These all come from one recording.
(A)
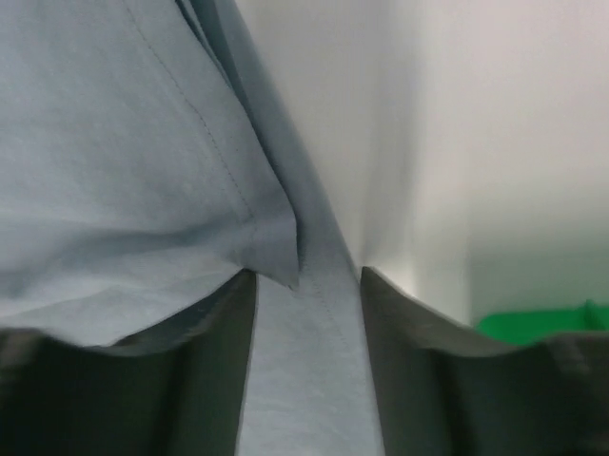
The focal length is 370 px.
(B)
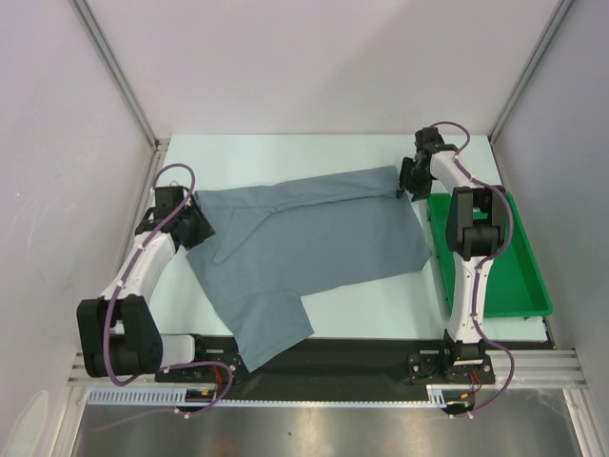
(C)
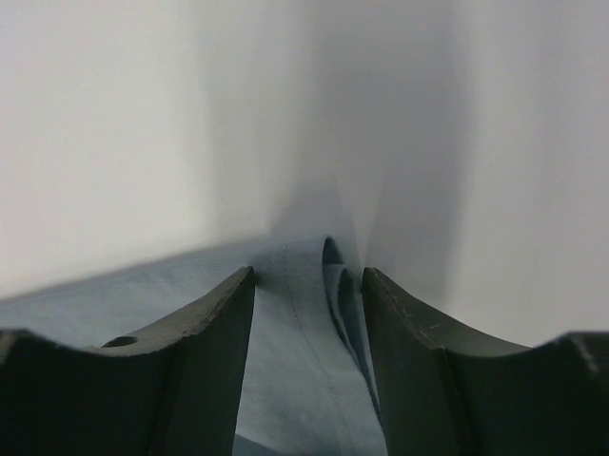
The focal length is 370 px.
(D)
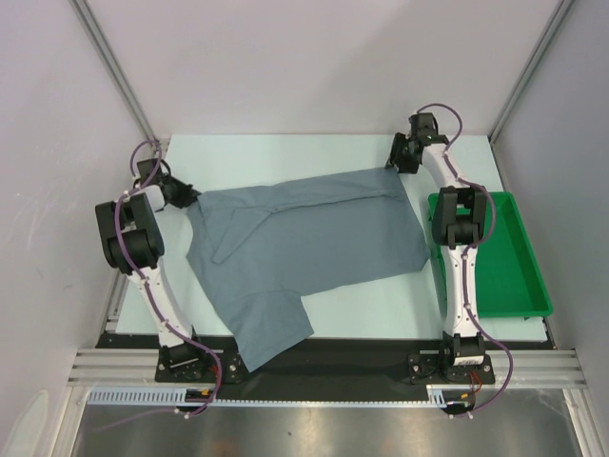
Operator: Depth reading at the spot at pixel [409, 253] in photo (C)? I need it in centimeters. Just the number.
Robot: 16.1
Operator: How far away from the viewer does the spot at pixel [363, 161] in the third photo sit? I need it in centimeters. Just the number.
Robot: 15.8
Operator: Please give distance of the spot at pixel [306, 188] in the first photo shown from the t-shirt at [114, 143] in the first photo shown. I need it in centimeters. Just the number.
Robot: 7.4
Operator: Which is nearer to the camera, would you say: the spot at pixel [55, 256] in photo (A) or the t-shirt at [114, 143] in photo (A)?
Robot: t-shirt at [114, 143] in photo (A)
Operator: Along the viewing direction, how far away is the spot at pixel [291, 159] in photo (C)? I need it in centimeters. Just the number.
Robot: 16.7
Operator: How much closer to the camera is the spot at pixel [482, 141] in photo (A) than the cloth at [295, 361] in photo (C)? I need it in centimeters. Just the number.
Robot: 3.8
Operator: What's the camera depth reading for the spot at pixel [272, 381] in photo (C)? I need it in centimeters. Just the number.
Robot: 18.0
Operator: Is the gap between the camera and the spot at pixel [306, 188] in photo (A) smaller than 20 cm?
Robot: Yes.
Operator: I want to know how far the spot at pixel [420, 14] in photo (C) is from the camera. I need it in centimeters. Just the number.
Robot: 13.8
